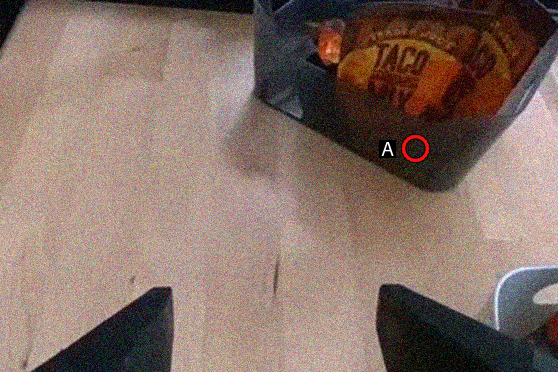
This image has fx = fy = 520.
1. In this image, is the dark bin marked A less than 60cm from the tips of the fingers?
Yes.
